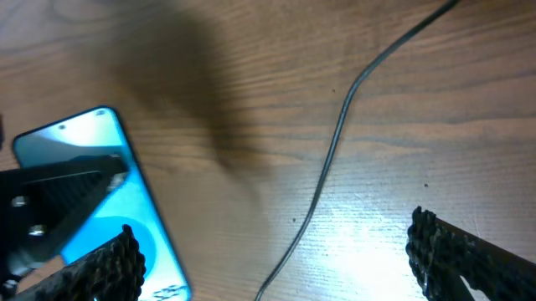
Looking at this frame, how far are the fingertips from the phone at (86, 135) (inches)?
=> 6.2 inches
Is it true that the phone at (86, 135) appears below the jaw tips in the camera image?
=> no
